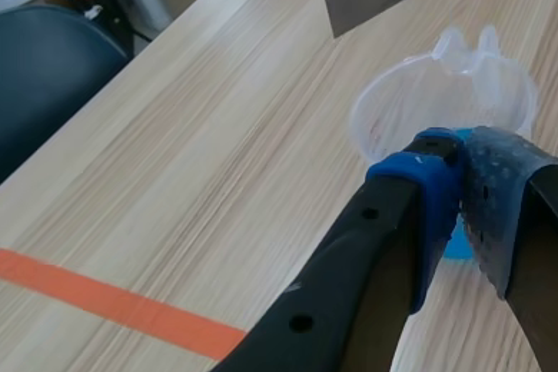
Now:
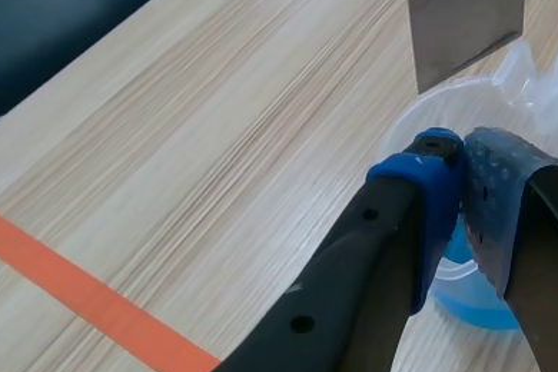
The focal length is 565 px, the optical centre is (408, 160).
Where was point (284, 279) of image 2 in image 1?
[287, 259]
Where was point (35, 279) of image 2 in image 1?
[62, 298]
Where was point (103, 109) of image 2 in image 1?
[102, 154]
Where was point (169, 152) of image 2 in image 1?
[168, 178]
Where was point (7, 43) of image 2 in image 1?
[4, 116]
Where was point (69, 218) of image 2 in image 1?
[86, 245]
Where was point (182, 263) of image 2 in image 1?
[193, 262]
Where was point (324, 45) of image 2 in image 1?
[292, 73]
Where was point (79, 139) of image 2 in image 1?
[84, 182]
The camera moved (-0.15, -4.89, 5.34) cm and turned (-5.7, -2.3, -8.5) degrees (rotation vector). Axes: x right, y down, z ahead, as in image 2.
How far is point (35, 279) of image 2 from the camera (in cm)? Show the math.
Same point in image 1: (62, 298)
Lens distortion: too large to triangulate
Depth by eye ~ 32.0 cm
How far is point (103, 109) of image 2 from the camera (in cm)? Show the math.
Same point in image 1: (102, 154)
Lens distortion: small
With the camera's turn undone = (102, 154) rotated by (5.7, 2.3, 8.5) degrees = (136, 55)
Parallax in y = 55 - 109 = -54 px
Pixels from centre = 55 - 160 = -105 px
Depth = (focal length * move down - pixels from centre * move ahead) / parallax = (565 * (-4.89) - (-105) * 5.34) / (-54) = (-2762.85 - (-560.7)) / (-54) = -2202.15 / (-54) = 40.8 cm
